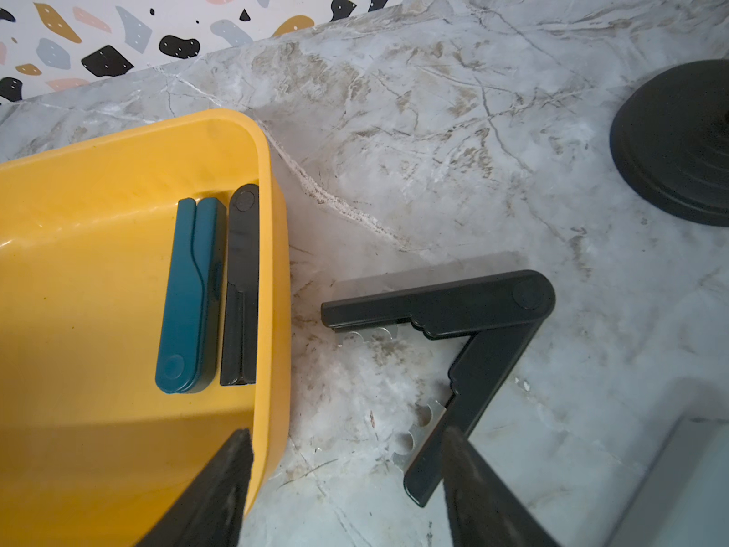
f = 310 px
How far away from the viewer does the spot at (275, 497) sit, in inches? 7.8in, roughly.
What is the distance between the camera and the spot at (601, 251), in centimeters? Somewhere near 21.4cm.
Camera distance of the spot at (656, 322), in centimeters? About 19.8cm from the camera.
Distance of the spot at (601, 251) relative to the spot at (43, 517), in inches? Looks like 16.1in.
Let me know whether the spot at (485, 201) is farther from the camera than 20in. No.
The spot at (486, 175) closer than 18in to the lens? Yes.
